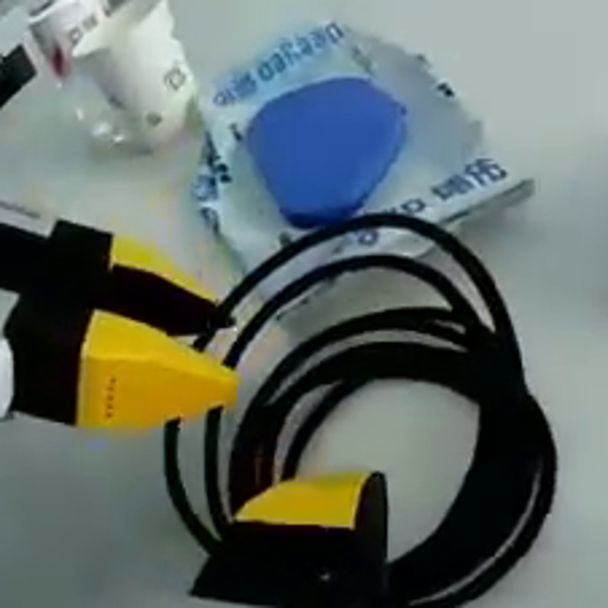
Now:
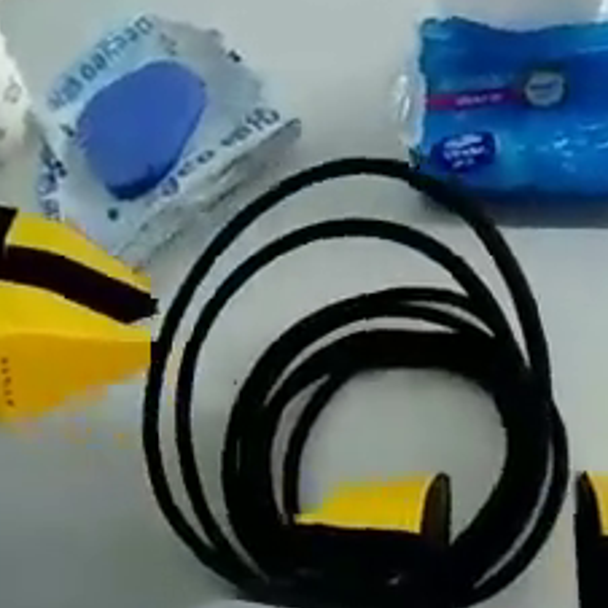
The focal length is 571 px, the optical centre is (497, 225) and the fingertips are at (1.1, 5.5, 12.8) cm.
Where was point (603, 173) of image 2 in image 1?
out of view
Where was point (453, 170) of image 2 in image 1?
out of view
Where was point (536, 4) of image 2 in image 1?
out of view
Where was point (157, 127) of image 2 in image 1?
[347, 153]
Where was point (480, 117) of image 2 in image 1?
out of view
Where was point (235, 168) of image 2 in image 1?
[452, 225]
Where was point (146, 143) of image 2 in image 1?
[332, 170]
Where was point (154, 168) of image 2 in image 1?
[341, 200]
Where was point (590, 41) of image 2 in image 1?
out of view
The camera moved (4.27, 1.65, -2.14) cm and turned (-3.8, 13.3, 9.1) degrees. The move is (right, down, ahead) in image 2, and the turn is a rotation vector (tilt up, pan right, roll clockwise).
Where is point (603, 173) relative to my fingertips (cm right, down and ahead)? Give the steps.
Same point in image 1: out of view, so can't triangulate
Estimated depth ≈ 19.0 cm
Right of the camera = (x − centre x) × depth / focal length = (603 − 497) × 19.0 / 571 = 3.5 cm
Down from the camera = (y − centre y) × depth / focal length = (173 − 225) × 19.0 / 571 = -1.7 cm
Offset = (right, down, depth) − fingertips = (3.5, -1.7, 19.0) − (1.1, 5.5, 12.8) = (2.4, -7.2, 6.2) cm
Would the fingertips close on that exact spot? no
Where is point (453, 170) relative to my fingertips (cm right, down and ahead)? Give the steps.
Same point in image 1: out of view, so can't triangulate
Estimated depth ≈ 19.3 cm
Right of the camera = (x − centre x) × depth / focal length = (453 − 497) × 19.3 / 571 = -1.5 cm
Down from the camera = (y − centre y) × depth / focal length = (170 − 225) × 19.3 / 571 = -1.9 cm
Offset = (right, down, depth) − fingertips = (-1.5, -1.9, 19.3) − (1.1, 5.5, 12.8) = (-2.6, -7.4, 6.5) cm
Would the fingertips close on that exact spot? no
